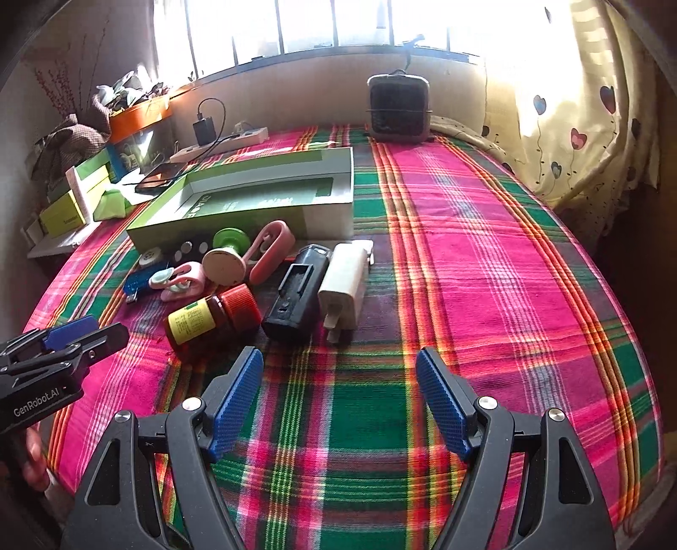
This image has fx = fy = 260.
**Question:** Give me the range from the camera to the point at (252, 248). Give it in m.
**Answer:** 0.184

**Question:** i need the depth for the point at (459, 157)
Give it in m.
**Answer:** 0.363

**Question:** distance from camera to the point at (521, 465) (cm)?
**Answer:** 8.0

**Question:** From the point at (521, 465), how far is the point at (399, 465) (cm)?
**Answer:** 6.6

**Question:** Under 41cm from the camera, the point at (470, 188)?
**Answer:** Yes.

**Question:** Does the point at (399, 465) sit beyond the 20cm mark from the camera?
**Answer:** No.

